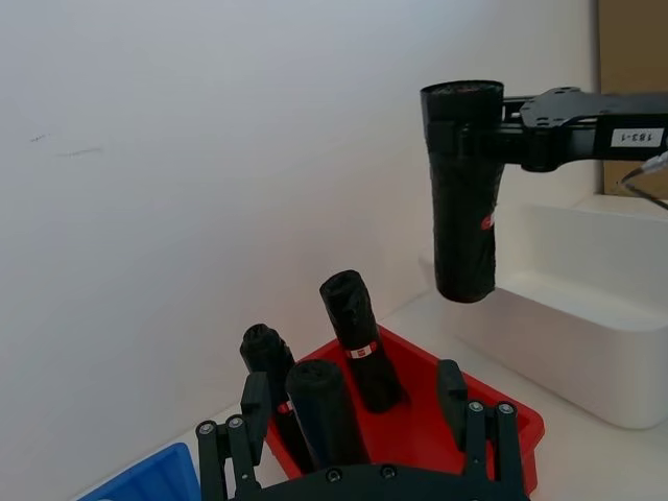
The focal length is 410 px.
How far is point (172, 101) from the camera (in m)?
0.445
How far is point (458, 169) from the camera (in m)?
0.252
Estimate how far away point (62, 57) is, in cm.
39.3
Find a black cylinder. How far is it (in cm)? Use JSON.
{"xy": [316, 386], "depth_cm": 27.1}
